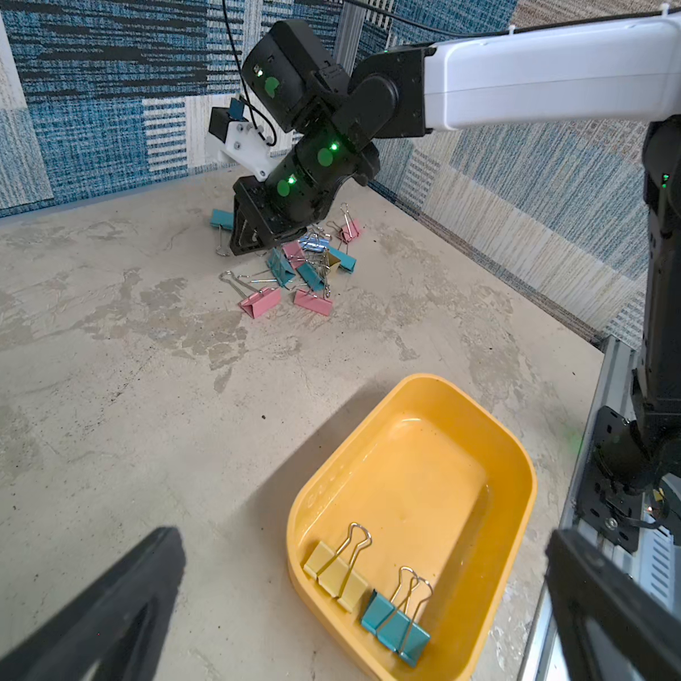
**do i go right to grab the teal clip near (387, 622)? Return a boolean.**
true

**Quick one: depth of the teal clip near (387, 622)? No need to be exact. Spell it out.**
two hundred ninety-nine millimetres

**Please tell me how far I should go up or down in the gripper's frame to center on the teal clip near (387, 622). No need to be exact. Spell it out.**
two hundred thirty-nine millimetres down

